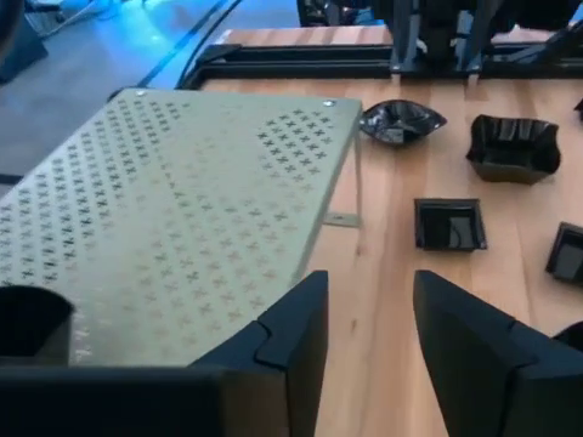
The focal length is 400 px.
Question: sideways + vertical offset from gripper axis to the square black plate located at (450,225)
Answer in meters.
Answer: The alignment correction needed for the square black plate located at (450,225) in the gripper's frame is 0.094 meters to the right and 0.073 meters down.

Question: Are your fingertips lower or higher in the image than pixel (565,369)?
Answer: In the image, the fingertips appear higher than pixel (565,369).

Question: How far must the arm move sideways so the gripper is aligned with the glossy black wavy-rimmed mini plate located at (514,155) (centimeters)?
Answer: In the left-right direction, the glossy black wavy-rimmed mini plate located at (514,155) is displaced from the claw by 17.7 centimeters to the right.

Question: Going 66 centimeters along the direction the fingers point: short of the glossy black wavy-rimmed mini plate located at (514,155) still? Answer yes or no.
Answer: No

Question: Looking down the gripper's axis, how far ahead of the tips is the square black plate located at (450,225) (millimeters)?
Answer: The along-axis distance from the fingertips to the square black plate located at (450,225) works out to 252 millimeters.

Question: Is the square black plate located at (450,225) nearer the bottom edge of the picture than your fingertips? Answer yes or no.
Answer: No.

